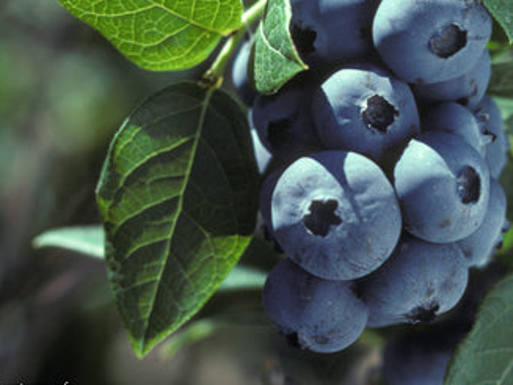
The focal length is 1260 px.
- How far is the blueberry at <336, 214> from me, looking through this camera in centimeters? Tell me briefly.
- 15.1 cm or so.
- Let me know the length of the leaf midrib at <178, 212>. Report lengths in centimeters. Tell me briefly.
- 3.6 cm end to end.
- What is the longest dimension of the green leaf at <176, 206> in centimeters? Tell me briefly.
- Approximately 3.5 cm.
- Can I get the width of the green leaf at <176, 206> in centimeters? Tell me briefly.
- Something like 2.0 cm.
- What distance is the leaf midrib at <178, 212> from the camera at in centimeters? Tell me briefly.
- About 16.4 cm from the camera.
- Grasp planning: width of the blueberry at <336, 214> in centimeters? Tell me briefly.
- Maybe 1.6 cm.
- distance the blueberry at <336, 214> and the leaf midrib at <178, 212>
Report lengths in centimeters. Tell me briefly.
- Best guess: 2.5 cm.
